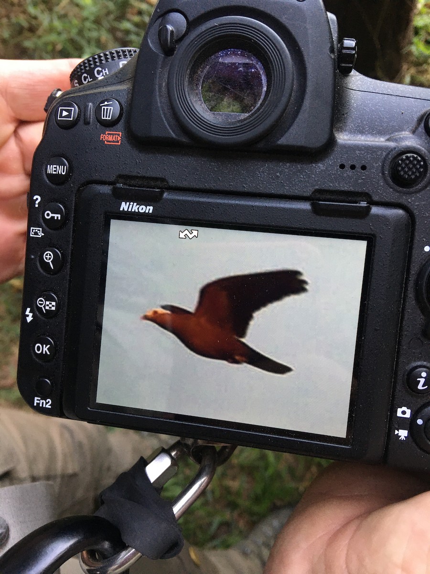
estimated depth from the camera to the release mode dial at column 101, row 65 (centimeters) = 21.4
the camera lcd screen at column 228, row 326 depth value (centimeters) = 19.9
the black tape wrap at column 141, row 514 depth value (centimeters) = 20.4
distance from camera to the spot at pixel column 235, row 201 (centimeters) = 19.7
